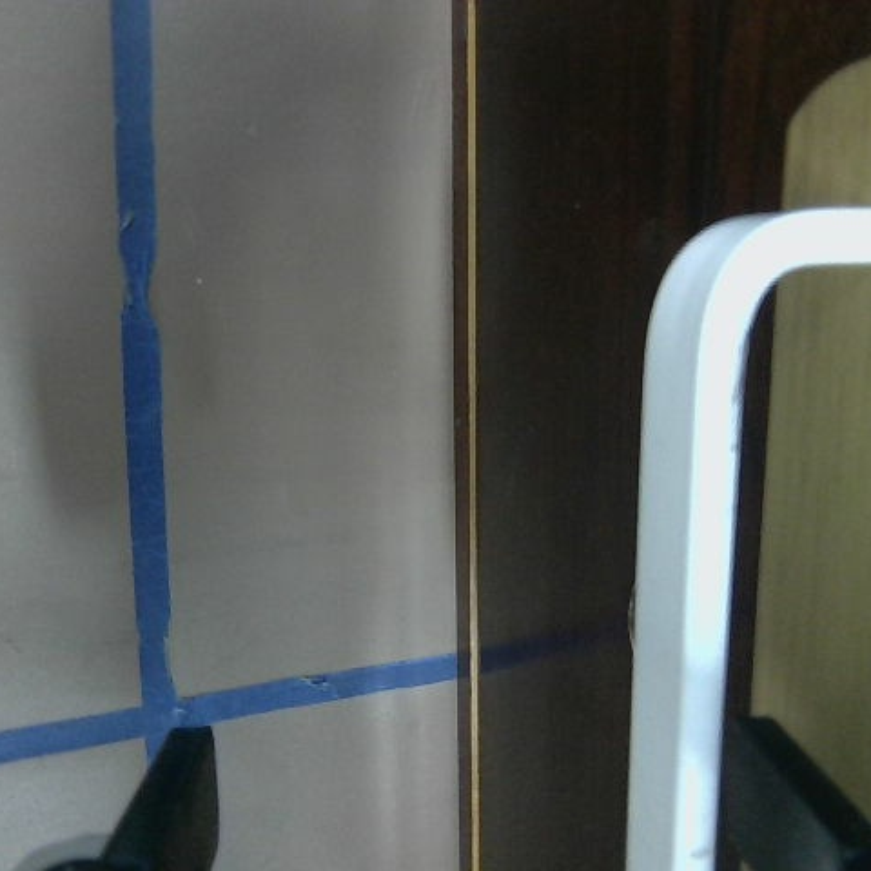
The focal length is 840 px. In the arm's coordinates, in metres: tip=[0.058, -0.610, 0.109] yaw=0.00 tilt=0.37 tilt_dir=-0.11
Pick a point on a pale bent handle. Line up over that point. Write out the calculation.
Pale bent handle: pixel (692, 545)
Where the gripper would land: (309, 568)
Gap right in the image ≈ 0.018 m
Gap up in the image ≈ 0.047 m
Image right, in the arm's axes = (cos(yaw), sin(yaw)) = (cos(0.00), sin(0.00)) = (1.000, 0.000)
Image up, in the arm's axes = (-sin(yaw), cos(yaw)) = (0.000, 1.000)
Move = gap right × image right + gap up × image up = 0.018 × (1.000, 0.000) + 0.047 × (0.000, 1.000) = (0.018, 0.047) m
Goal = tip + move = (0.058, -0.610) + (0.018, 0.047) = (0.076, -0.563) m
Length of the move = √(0.018² + 0.047²) = 0.050 m
Lined up to begin with (within 0.02 m)? 0.050 ≥ 0.02, so no
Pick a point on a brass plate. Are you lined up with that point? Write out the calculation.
Brass plate: pixel (848, 452)
Where the gripper would land: (309, 568)
Gap right in the image ≈ 0.042 m
Gap up in the image ≈ 0.059 m
Image right, in the arm's axes = (cos(yaw), sin(yaw)) = (cos(0.00), sin(0.00)) = (1.000, 0.000)
Image up, in the arm's axes = (-sin(yaw), cos(yaw)) = (0.000, 1.000)
Move = gap right × image right + gap up × image up = 0.042 × (1.000, 0.000) + 0.059 × (0.000, 1.000) = (0.042, 0.059) m
Goal = tip + move = (0.058, -0.610) + (0.042, 0.059) = (0.100, -0.551) m
Length of the move = √(0.042² + 0.059²) = 0.072 m
Lined up (within 0.02 m)? 0.072 ≥ 0.02, so no
